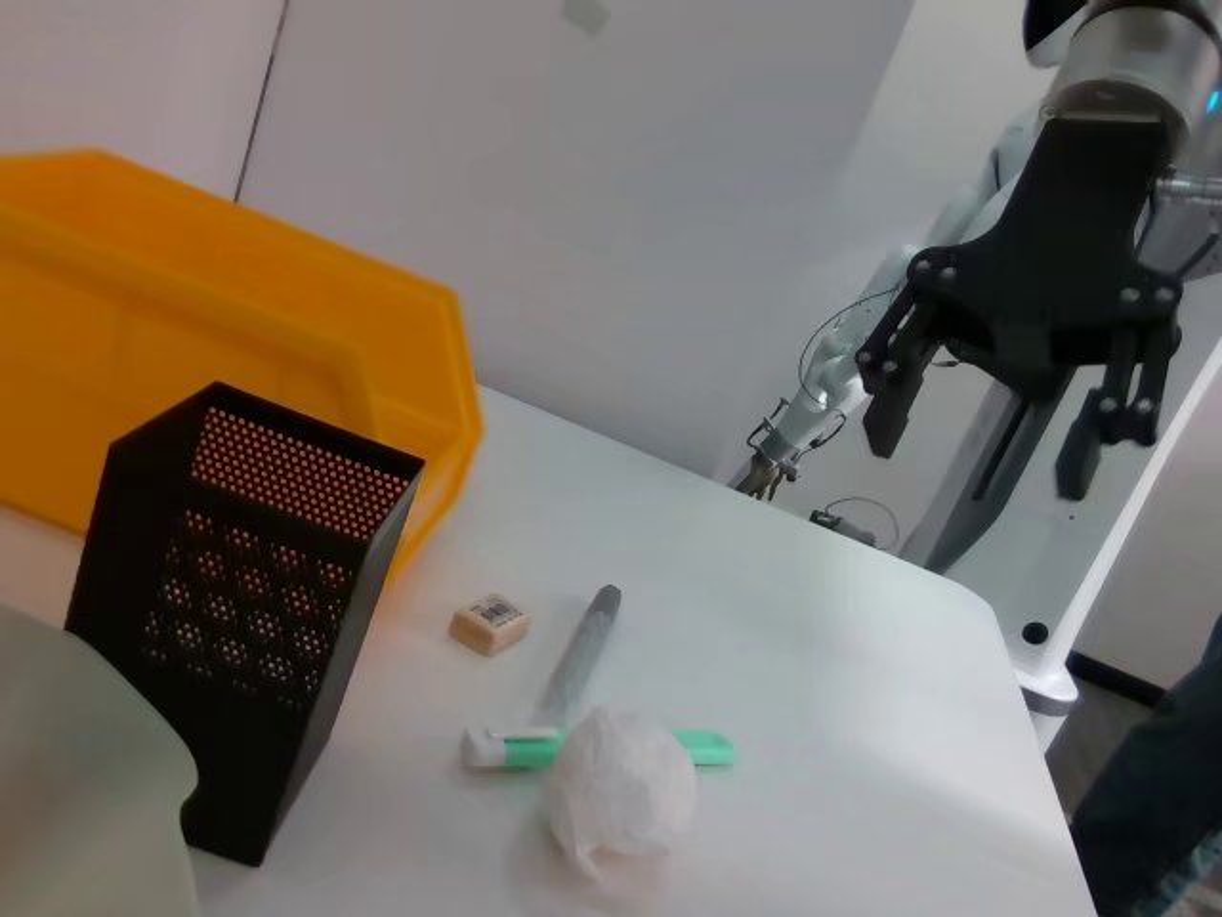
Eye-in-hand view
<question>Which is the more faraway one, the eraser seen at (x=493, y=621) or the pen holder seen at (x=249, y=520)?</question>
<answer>eraser</answer>
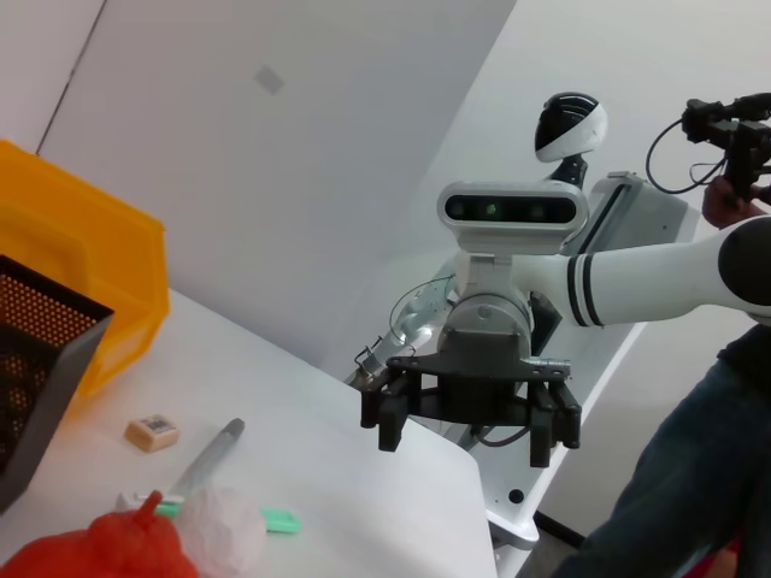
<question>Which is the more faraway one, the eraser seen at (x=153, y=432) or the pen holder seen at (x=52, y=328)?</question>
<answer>eraser</answer>
